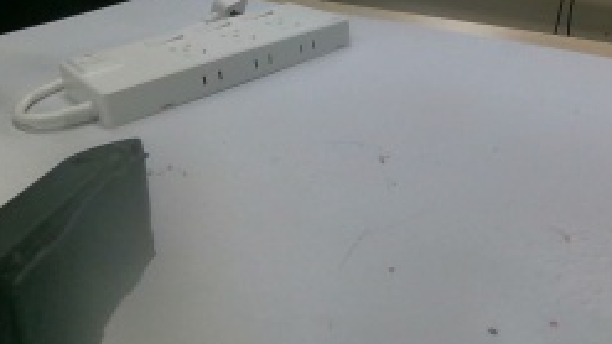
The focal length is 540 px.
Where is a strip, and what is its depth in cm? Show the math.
Pixel: (199, 55)
Edges: (12, 117), (316, 10)
Apparent size = sqrt((316 - 12)**2 + (117 - 10)**2) = 322 px
True size ~ 24.9 cm
Distance from the camera = focal length * true size / apparent size = 540 * 24.9 / 322 = 41.8 cm
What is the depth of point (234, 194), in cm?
27.0
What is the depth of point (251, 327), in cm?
19.2
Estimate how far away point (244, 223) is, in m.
0.25
